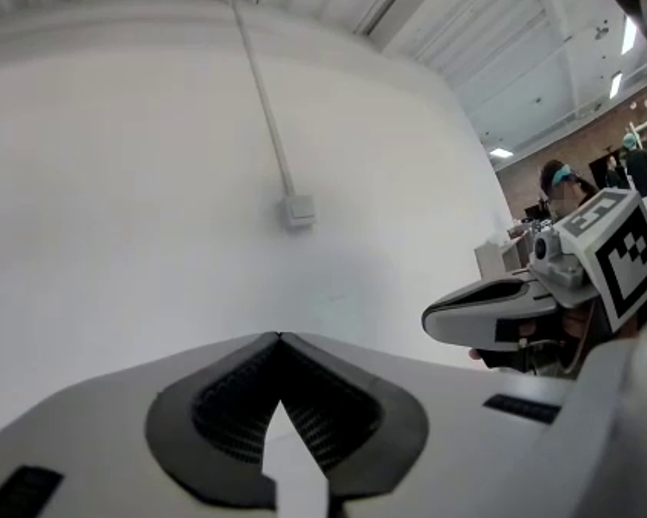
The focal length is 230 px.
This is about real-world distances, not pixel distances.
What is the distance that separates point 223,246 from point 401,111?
1.181 metres

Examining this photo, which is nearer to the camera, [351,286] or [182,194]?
[182,194]

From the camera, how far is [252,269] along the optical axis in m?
0.580

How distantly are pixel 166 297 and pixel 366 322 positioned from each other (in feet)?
1.891

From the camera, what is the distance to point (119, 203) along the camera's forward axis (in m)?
0.415

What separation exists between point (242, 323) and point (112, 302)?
0.310 metres

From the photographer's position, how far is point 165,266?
1.527 ft

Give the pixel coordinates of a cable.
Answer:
(277, 146)

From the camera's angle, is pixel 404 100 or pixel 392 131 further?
pixel 404 100

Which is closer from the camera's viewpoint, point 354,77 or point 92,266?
point 92,266

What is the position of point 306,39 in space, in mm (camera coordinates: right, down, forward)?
(-36, -1091, 854)

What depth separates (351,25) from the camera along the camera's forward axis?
1.049 m

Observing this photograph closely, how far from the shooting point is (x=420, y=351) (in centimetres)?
85.9

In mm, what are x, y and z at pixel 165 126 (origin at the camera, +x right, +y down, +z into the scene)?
(-439, -368, 487)

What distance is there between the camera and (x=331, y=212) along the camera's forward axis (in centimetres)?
73.6

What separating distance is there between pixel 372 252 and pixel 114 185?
0.800 metres

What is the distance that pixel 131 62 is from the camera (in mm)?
425

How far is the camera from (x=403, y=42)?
1145mm
